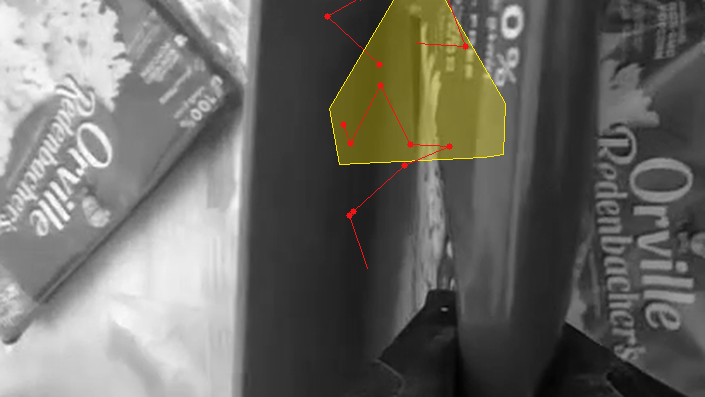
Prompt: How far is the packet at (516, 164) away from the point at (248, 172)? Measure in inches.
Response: 3.1

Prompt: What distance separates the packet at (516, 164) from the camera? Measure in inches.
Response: 2.6

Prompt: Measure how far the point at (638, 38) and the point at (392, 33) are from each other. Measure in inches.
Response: 2.9

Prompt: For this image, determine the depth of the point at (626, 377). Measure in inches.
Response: 2.5

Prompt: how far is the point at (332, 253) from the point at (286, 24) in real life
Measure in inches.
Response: 2.7

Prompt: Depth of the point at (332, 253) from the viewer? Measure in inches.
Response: 6.7

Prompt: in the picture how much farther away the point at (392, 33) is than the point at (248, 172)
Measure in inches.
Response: 2.0

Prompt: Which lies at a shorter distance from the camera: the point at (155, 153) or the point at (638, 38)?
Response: point at (638, 38)

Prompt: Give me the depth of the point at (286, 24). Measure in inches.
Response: 5.3

